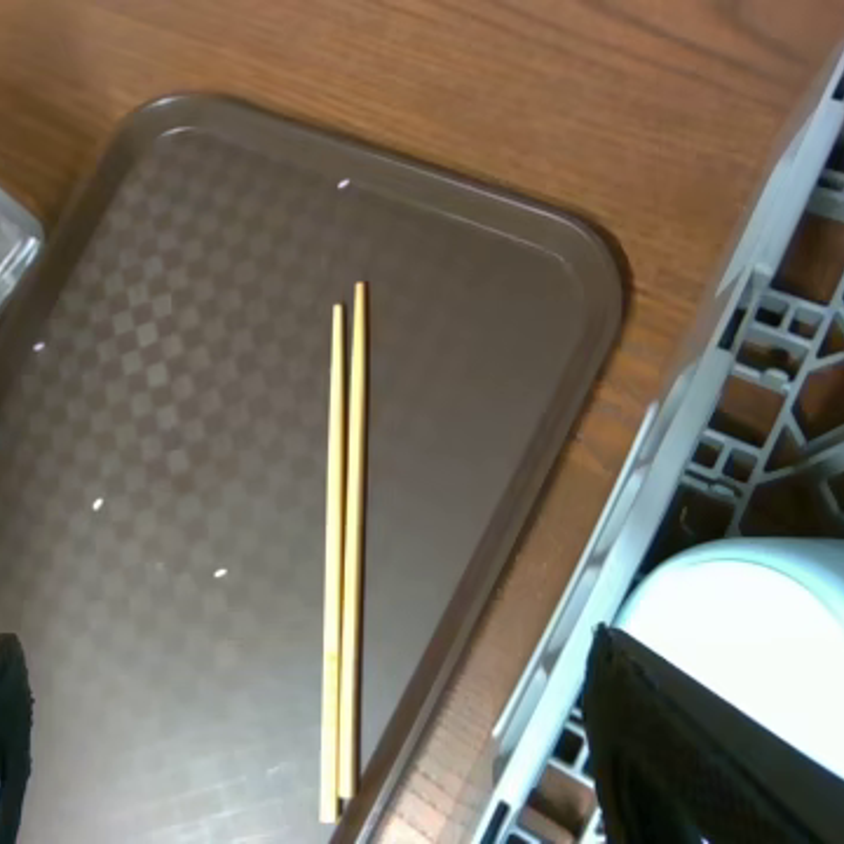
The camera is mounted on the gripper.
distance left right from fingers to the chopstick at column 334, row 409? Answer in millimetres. 8 to the right
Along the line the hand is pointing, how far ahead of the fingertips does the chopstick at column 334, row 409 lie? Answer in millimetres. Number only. 273
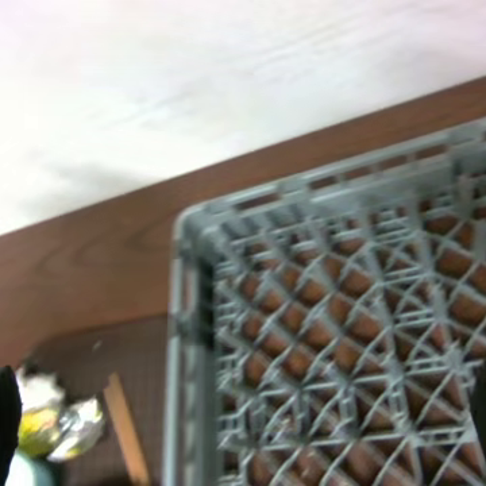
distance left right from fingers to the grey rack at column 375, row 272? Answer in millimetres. 140 to the right
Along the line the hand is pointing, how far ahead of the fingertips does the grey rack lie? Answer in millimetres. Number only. 364
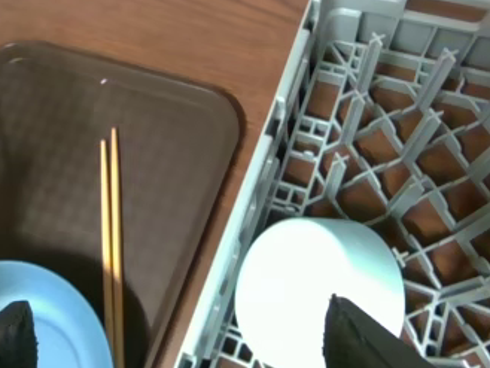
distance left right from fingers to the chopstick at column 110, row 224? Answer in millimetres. 70 to the left
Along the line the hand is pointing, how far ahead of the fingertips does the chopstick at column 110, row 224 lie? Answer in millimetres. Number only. 311
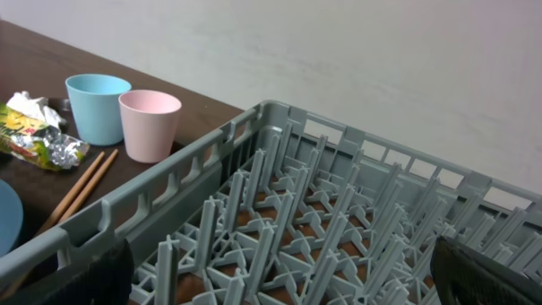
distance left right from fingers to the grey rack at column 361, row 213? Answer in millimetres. 106 to the right
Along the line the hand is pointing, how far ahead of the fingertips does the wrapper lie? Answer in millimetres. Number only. 216
